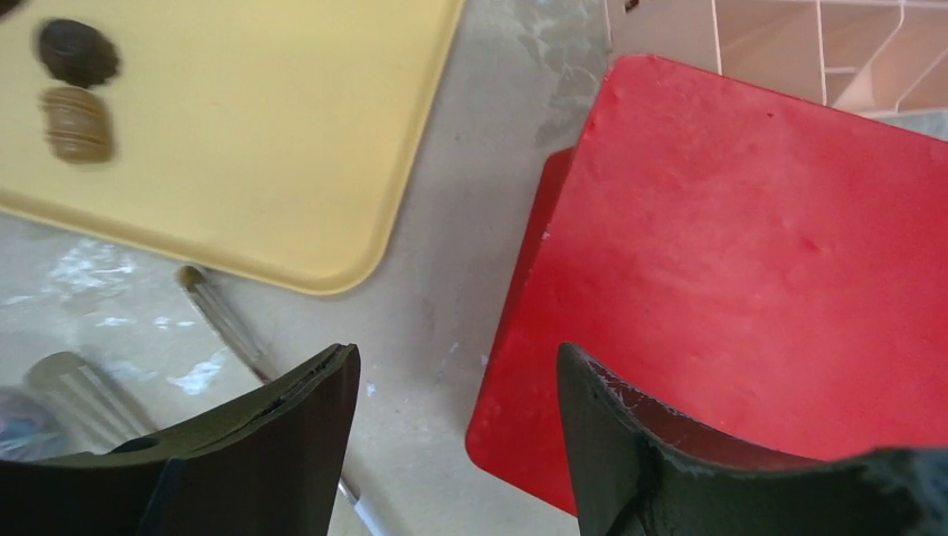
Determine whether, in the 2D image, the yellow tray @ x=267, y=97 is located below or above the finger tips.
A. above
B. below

A.

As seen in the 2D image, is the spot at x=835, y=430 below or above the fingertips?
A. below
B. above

A.

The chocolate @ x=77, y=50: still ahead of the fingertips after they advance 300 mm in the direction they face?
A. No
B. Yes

A.

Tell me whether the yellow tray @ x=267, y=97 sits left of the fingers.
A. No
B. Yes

B.

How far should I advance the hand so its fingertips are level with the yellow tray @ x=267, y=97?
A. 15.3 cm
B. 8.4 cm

A.

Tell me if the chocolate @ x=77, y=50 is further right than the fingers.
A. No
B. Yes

A.

